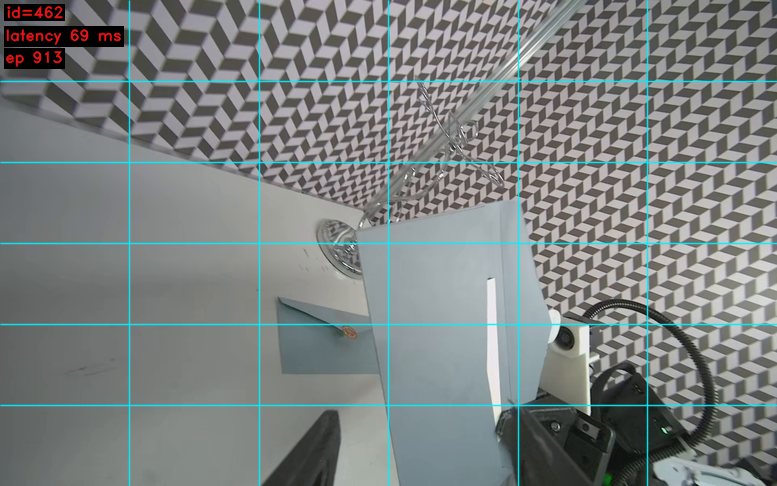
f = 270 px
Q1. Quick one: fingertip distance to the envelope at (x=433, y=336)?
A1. 7.5 centimeters

